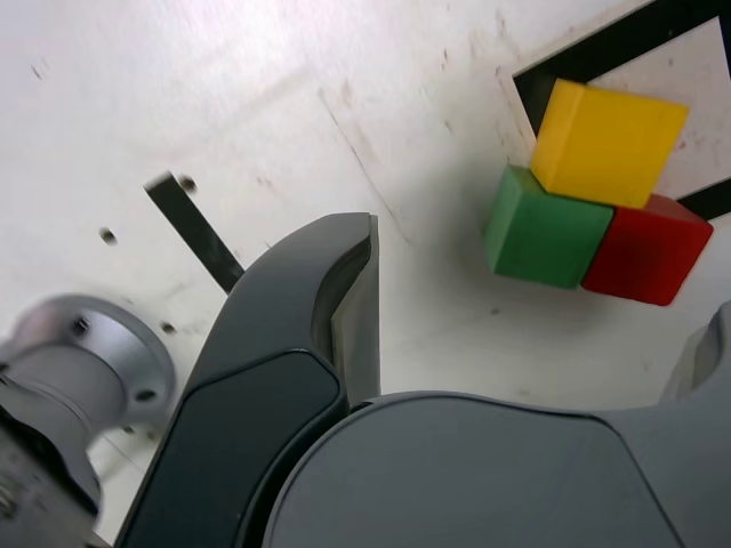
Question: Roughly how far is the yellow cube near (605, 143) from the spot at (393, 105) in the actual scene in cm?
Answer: about 9.2 centimeters

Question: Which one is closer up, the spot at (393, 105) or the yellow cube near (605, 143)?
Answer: the yellow cube near (605, 143)

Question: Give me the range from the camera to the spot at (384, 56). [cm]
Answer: about 19.8 centimeters

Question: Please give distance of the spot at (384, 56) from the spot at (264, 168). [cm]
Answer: about 8.1 centimeters

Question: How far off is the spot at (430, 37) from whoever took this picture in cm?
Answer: about 19.2 centimeters

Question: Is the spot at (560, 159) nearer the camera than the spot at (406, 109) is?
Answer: yes

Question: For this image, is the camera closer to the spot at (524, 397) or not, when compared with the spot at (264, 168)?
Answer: no

